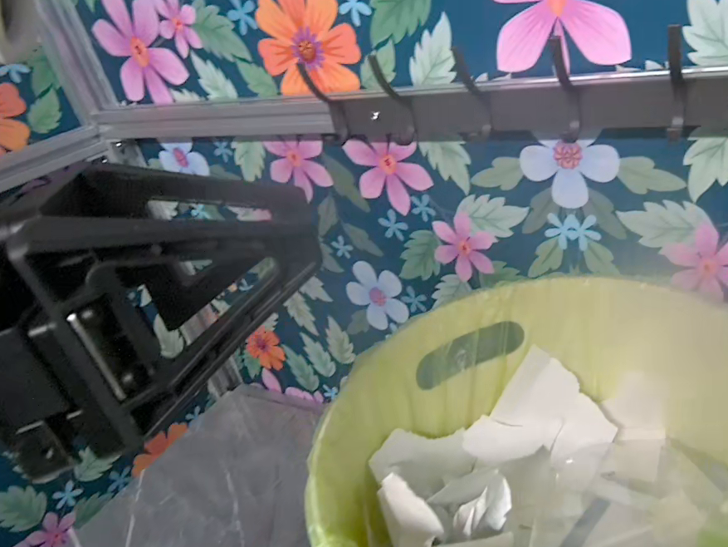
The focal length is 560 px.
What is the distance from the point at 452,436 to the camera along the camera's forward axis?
408mm

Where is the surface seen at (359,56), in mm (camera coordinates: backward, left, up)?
(-548, -2, 188)

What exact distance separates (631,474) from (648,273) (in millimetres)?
181

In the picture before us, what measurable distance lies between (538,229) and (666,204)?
0.120 metres

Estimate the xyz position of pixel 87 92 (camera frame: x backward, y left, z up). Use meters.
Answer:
(-0.778, 0.331, 0.204)

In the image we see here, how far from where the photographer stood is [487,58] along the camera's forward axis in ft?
1.549

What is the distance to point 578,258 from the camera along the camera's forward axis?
50.4cm

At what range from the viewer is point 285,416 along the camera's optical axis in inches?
33.88

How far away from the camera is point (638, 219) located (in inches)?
17.76

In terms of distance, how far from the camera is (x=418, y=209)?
59.7 centimetres

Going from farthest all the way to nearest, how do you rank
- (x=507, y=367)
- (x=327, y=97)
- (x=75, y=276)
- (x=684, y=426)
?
(x=327, y=97) > (x=507, y=367) > (x=684, y=426) > (x=75, y=276)

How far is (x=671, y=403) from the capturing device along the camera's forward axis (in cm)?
35.0

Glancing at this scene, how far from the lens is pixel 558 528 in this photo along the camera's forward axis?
333mm

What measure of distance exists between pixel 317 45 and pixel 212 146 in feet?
0.740

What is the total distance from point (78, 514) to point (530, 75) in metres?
0.804

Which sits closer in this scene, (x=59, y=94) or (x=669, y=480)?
(x=669, y=480)

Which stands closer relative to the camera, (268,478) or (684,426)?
(684,426)

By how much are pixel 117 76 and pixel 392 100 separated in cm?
42.0

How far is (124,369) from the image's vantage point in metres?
0.169

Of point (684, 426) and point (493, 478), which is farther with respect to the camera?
point (684, 426)

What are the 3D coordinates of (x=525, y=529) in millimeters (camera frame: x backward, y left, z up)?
(-322, -101, -148)

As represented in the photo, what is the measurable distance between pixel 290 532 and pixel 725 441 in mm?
500

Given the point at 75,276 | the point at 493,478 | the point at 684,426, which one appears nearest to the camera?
the point at 75,276
